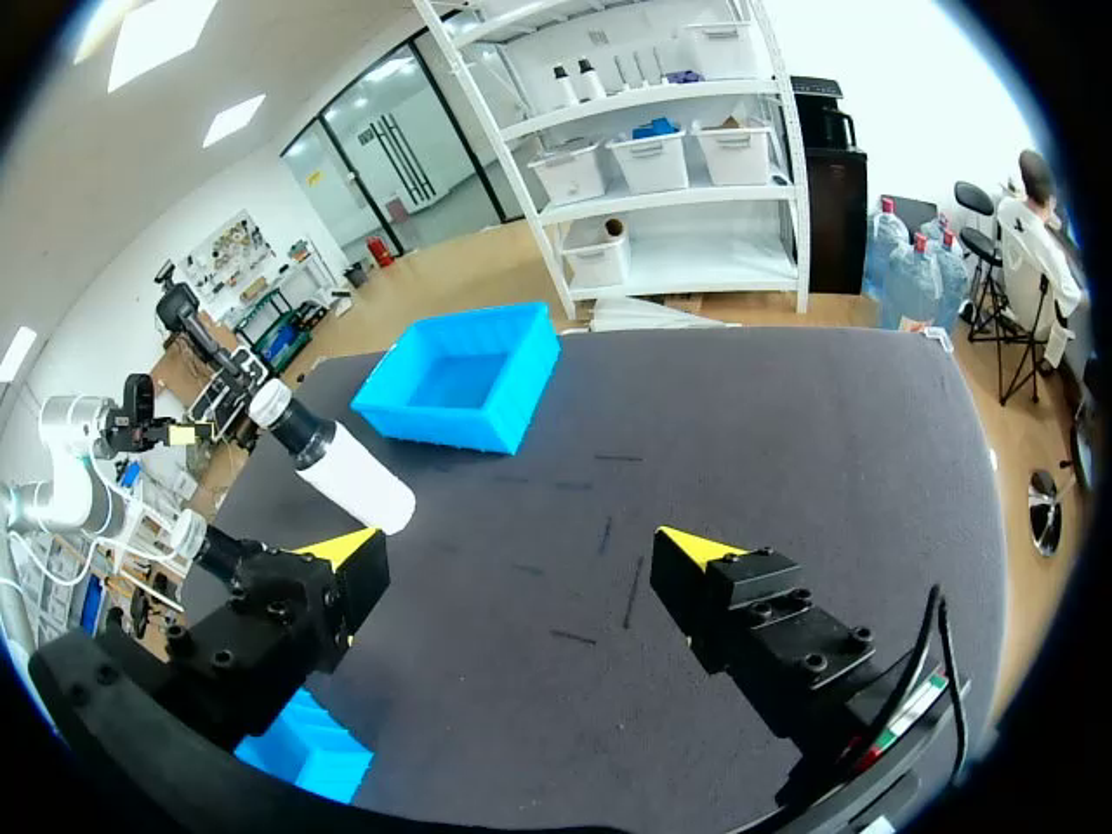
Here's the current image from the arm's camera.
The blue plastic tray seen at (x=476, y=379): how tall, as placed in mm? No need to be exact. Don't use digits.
Seventy-three millimetres
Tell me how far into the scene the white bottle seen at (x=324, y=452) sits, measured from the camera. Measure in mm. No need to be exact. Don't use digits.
Two hundred seventy-nine millimetres
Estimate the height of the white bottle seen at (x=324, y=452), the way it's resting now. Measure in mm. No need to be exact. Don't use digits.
One hundred ninety-three millimetres
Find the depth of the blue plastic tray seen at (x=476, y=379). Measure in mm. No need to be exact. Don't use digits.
Four hundred seventy-eight millimetres
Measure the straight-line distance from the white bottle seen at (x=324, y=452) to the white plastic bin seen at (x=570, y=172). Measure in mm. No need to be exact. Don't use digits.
One thousand three hundred ninety-five millimetres
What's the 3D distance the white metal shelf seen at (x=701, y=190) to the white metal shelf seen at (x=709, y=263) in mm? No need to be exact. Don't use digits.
Four hundred forty-seven millimetres
